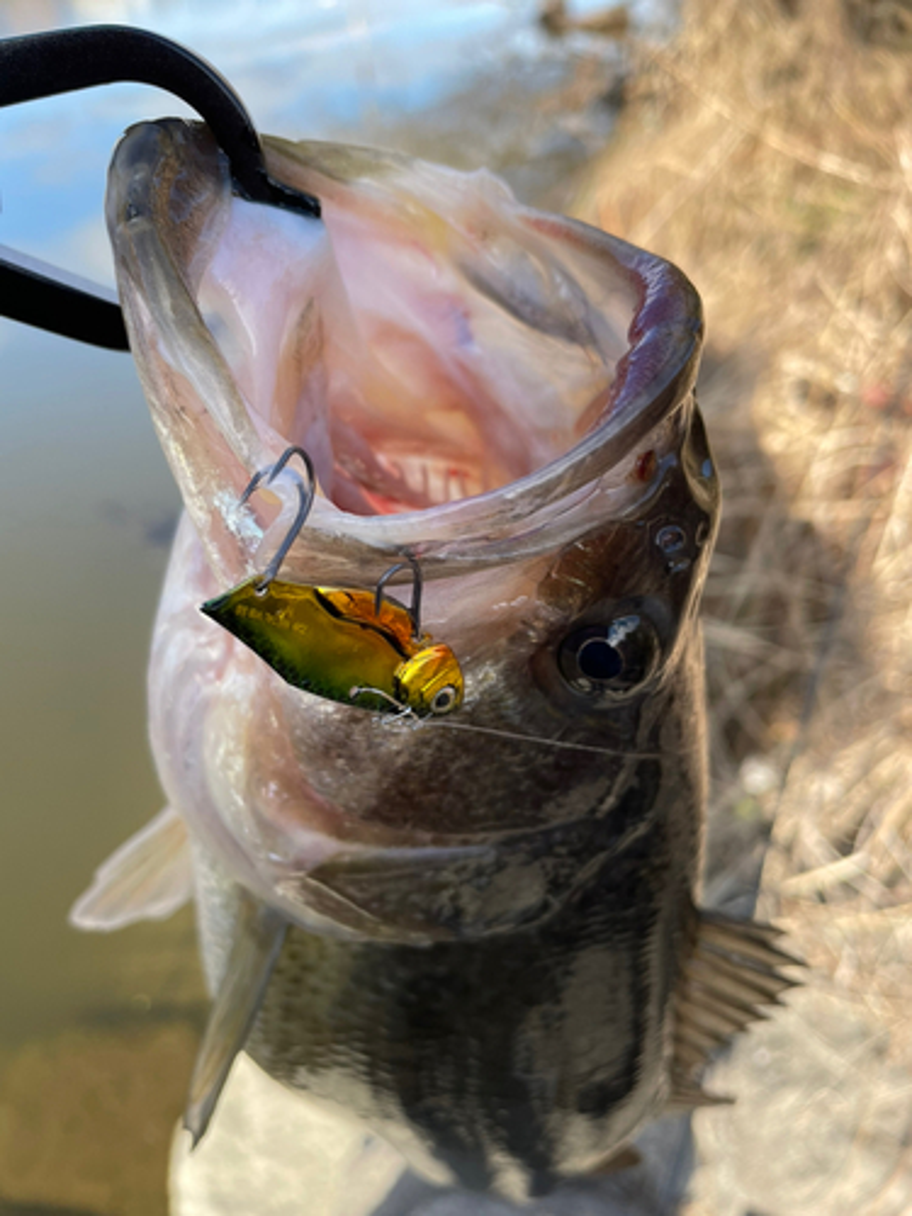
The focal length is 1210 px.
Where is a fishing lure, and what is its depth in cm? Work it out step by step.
Pixel: (339, 631)
Endpoints: (241, 504), (456, 708)
Apparent span = √((456 - 241)² + (708 - 504)²) = 296 px
True span ≈ 4.5 cm
Depth = focal length × true span / apparent span = 1210 × 4.5 / 296 = 18.4 cm
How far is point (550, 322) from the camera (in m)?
0.249
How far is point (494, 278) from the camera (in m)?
0.251
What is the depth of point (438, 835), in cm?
25.3
